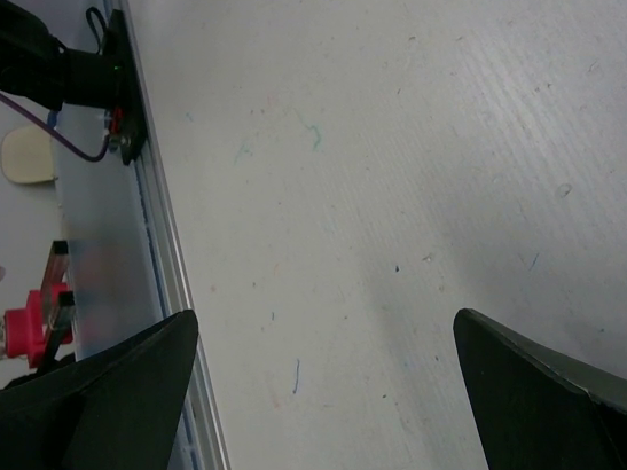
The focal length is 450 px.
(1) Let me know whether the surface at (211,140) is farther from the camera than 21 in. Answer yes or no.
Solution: No
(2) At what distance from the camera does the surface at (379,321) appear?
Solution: ~8.9 in
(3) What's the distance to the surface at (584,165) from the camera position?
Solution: ~5.8 in
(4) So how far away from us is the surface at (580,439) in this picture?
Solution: ~2.9 in
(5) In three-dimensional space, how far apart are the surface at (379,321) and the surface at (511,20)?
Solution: ~5.7 in
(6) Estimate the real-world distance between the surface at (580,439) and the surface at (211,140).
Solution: ~13.9 in
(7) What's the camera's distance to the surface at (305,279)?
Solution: ~11.0 in
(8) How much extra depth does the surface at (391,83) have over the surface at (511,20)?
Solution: ~2.0 in
